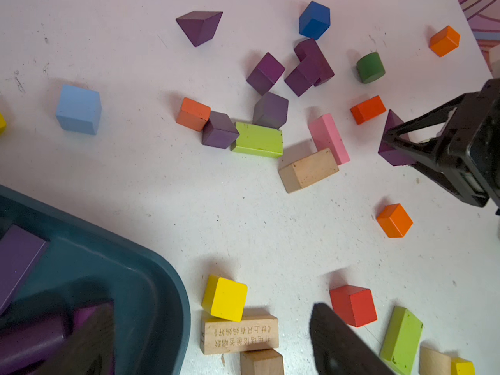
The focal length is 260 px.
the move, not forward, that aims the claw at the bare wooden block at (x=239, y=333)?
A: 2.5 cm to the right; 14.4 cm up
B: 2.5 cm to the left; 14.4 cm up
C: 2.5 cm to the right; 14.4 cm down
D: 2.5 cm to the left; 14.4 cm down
C
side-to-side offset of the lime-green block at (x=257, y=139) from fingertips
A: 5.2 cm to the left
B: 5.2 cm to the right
B
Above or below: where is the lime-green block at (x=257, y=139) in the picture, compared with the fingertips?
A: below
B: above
B
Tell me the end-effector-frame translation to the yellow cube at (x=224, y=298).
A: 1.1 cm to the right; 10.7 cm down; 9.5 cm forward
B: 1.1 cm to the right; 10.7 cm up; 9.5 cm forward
A
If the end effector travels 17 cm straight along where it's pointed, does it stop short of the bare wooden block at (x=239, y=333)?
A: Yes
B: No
B
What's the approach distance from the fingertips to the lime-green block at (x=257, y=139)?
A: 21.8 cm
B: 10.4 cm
A
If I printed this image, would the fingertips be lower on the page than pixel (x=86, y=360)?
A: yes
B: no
B
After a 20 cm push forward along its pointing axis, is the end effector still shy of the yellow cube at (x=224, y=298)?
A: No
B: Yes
A
